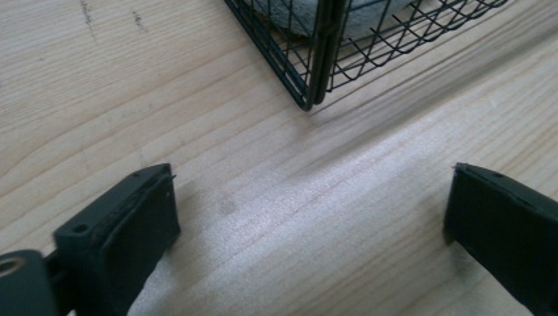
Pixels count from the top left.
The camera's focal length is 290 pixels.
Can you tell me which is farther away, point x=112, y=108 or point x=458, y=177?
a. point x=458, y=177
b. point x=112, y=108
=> b
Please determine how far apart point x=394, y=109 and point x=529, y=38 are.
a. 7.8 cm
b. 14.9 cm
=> a
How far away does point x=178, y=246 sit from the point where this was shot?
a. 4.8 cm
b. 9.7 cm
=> b
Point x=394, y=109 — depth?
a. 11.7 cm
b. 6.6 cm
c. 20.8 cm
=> a
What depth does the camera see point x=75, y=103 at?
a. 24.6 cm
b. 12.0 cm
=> b
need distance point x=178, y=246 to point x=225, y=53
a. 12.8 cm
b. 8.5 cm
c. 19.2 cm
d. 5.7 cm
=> b
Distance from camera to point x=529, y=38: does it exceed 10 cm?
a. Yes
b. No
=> a
